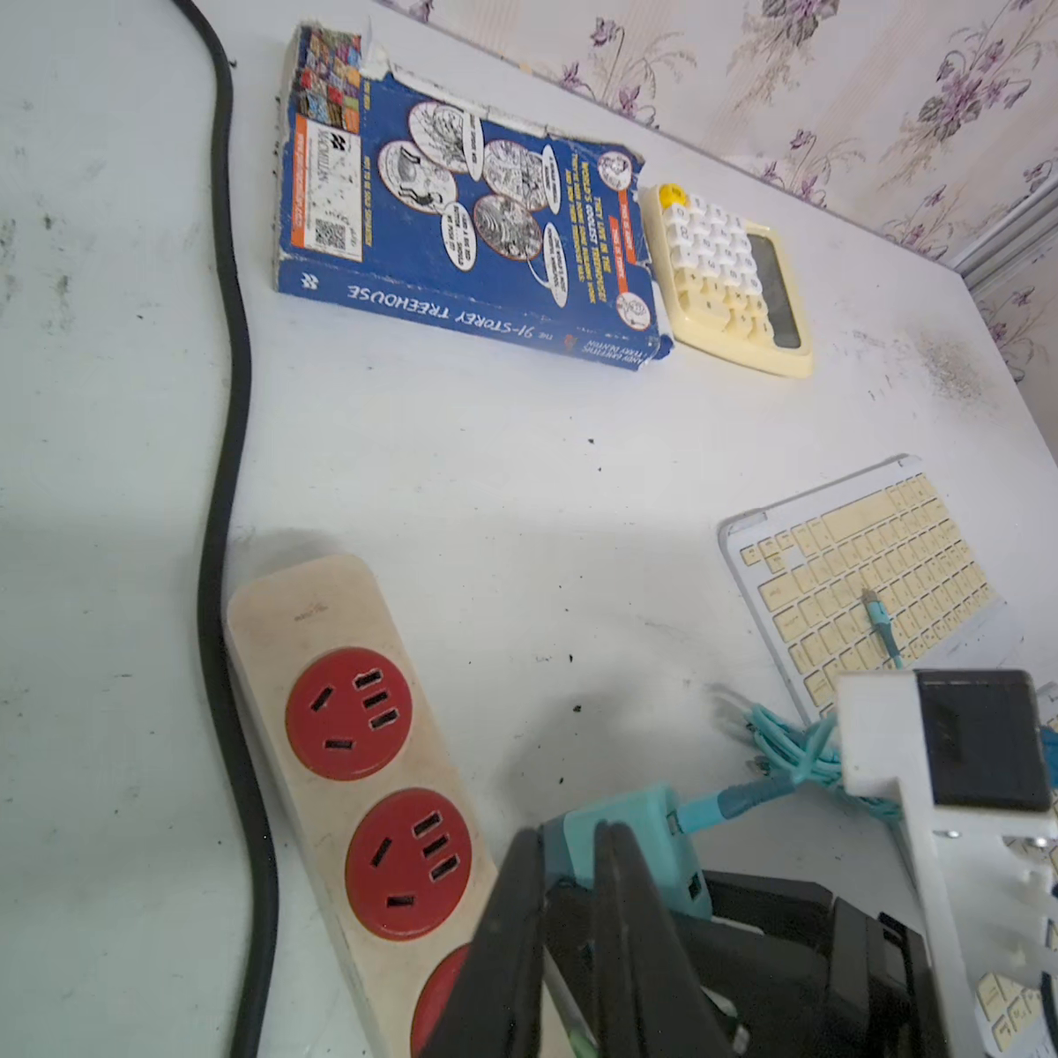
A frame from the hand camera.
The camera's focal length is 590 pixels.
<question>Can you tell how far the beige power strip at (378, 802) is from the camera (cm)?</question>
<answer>17.5</answer>
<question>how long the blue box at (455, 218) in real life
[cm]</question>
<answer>19.2</answer>
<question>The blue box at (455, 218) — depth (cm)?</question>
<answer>28.9</answer>
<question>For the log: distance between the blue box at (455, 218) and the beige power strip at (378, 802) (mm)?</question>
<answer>245</answer>
